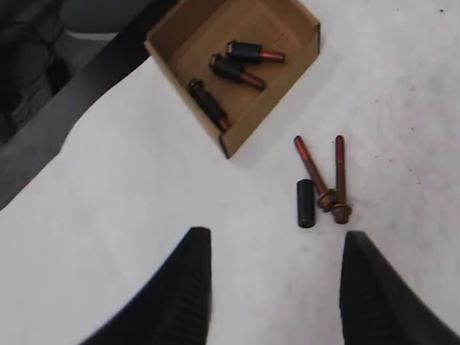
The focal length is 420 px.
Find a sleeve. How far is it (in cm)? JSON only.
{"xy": [305, 203], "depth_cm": 38.6}
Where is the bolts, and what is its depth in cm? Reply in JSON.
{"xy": [341, 175], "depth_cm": 39.4}
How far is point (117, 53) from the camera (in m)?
0.520
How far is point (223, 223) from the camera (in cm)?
40.0
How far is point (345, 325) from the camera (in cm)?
11.0
